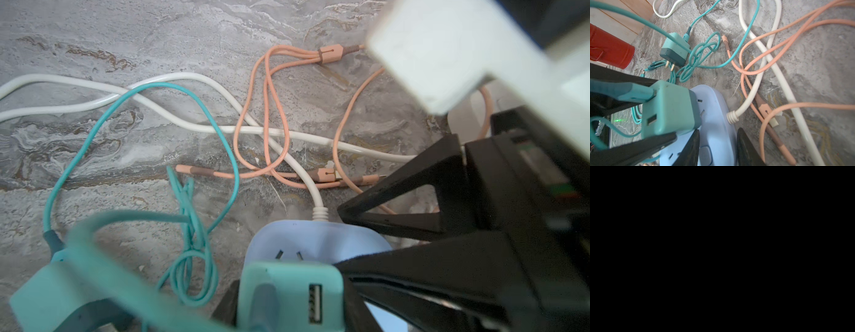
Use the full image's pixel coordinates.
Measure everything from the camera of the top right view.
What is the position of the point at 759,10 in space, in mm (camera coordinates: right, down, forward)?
(67, -102, 143)

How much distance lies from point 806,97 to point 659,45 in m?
0.320

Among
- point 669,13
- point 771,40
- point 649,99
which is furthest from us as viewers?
point 669,13

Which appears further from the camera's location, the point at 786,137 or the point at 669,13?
the point at 669,13

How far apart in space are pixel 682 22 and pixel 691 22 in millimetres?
36

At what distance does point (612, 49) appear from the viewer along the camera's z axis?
0.289 metres

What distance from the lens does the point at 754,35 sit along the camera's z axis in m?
0.131

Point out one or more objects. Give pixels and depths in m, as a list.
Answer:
- teal plug [670,107]: 0.072 m
- pale blue socket [714,115]: 0.098 m
- table [819,72]: 0.092 m

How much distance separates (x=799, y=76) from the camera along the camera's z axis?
0.098 m

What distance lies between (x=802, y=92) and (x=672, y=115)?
0.123 metres

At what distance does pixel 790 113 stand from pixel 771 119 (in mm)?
19

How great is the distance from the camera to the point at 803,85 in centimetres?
9.4

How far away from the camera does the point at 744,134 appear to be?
0.267 ft

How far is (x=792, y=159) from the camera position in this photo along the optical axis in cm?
7.8

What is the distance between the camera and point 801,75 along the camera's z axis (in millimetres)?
97

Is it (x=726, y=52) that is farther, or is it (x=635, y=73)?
(x=635, y=73)

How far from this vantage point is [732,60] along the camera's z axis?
0.409 ft

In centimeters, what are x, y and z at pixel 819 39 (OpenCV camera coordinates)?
(11.1, -4.2, 9.9)
